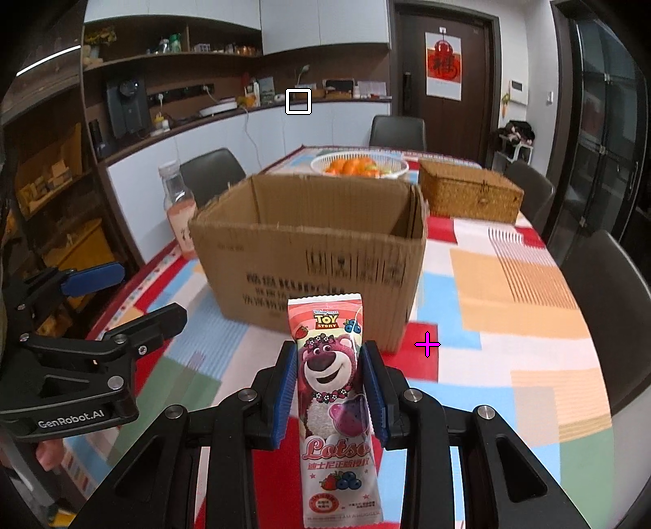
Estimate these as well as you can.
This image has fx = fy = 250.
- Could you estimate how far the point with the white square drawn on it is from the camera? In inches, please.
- ~64.9 in
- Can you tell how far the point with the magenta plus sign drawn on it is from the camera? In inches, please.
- ~11.1 in
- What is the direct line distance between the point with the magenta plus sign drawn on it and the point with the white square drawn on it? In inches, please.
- ~81.8 in
